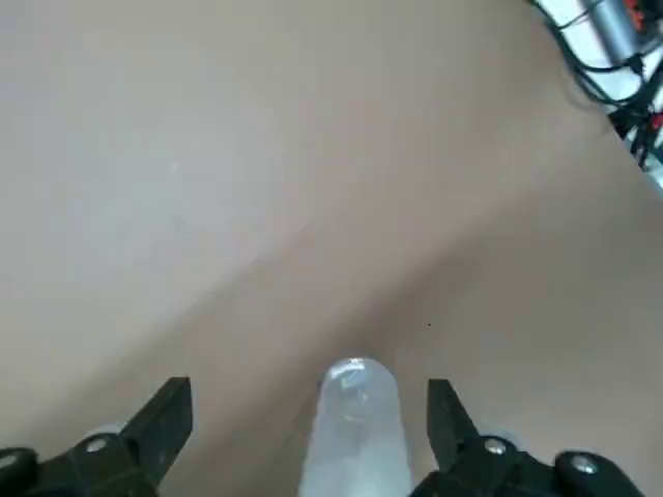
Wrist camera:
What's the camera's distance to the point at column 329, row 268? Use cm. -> approx. 46.7 cm
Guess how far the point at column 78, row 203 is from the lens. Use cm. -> approx. 46.0 cm
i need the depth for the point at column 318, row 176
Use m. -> approx. 0.455 m
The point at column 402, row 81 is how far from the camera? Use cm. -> approx. 44.2 cm
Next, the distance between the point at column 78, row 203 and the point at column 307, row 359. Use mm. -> approx. 322 mm
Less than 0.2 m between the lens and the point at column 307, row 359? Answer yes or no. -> no
